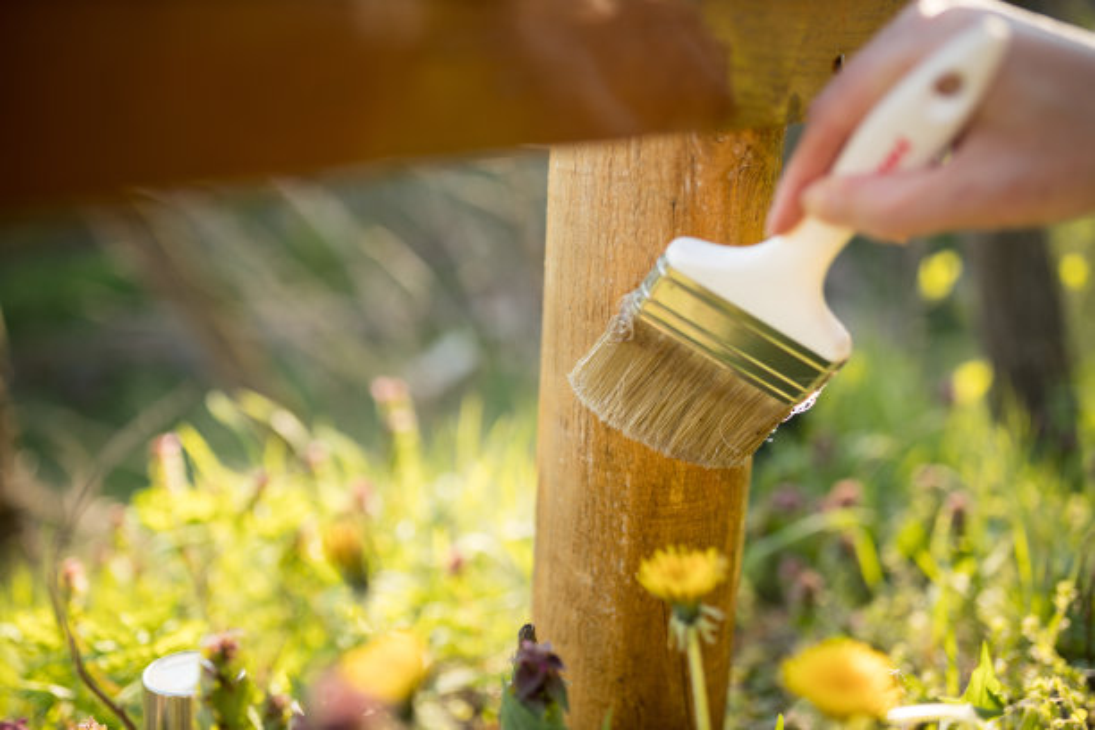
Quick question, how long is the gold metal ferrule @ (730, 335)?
6.8 cm
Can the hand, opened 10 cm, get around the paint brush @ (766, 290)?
Yes
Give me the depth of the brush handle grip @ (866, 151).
33.5 cm
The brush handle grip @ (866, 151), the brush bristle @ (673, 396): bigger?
The brush handle grip
